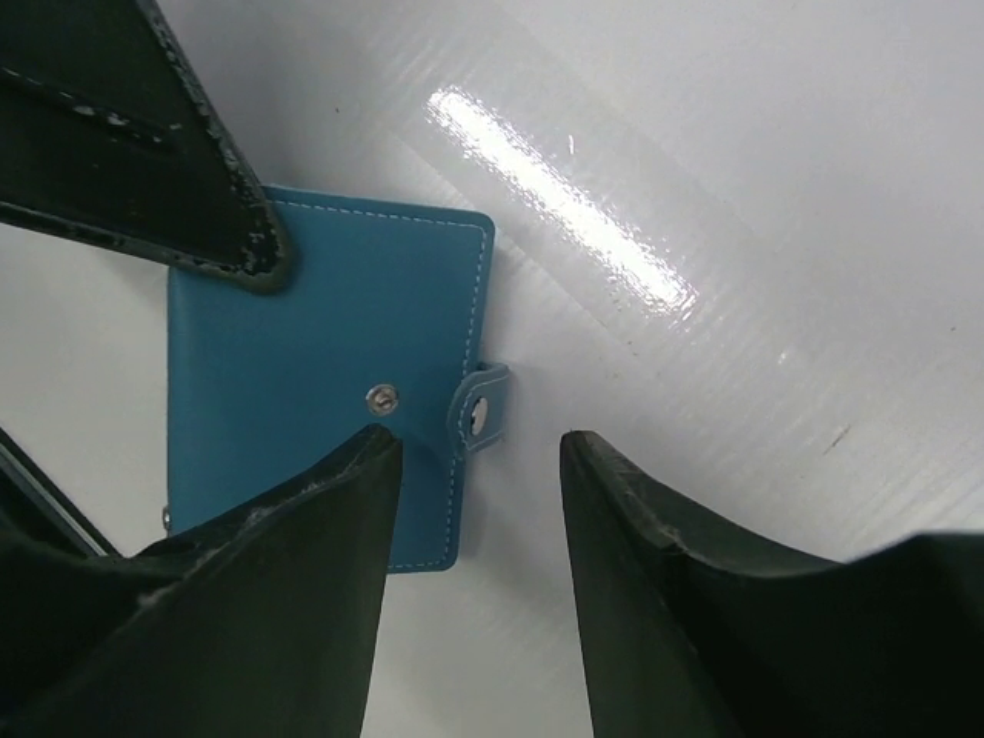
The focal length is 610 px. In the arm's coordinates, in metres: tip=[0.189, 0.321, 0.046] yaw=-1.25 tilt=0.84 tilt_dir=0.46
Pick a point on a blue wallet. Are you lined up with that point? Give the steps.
Blue wallet: pixel (371, 339)
Where the gripper would land, going straight down: (492, 426)
Gap right in the image ≈ -0.028 m
Gap up in the image ≈ 0.025 m
Image right, in the arm's axes = (cos(yaw), sin(yaw)) = (cos(-1.25), sin(-1.25)) = (0.315, -0.949)
Image up, in the arm's axes = (-sin(yaw), cos(yaw)) = (0.949, 0.315)
Move = gap right × image right + gap up × image up = -0.028 × (0.315, -0.949) + 0.025 × (0.949, 0.315) = (0.015, 0.034) m
Goal = tip + move = (0.189, 0.321) + (0.015, 0.034) = (0.204, 0.355) m
Length of the move = √(0.015² + 0.034²) = 0.037 m
Lined up (within 0.02 m)? 0.037 ≥ 0.02, so no
